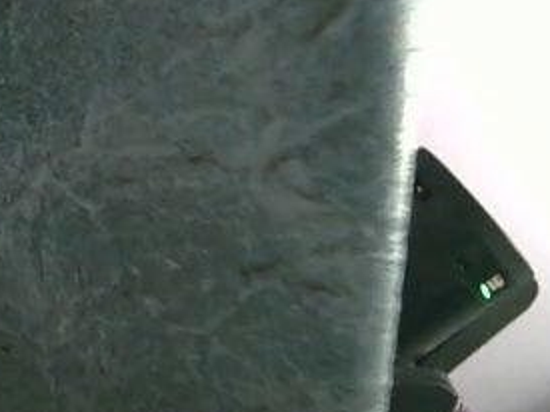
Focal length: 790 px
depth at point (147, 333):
3.1 in
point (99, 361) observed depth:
3.2 in
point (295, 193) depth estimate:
2.9 in
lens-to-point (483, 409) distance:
30.9 in
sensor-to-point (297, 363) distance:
3.2 in
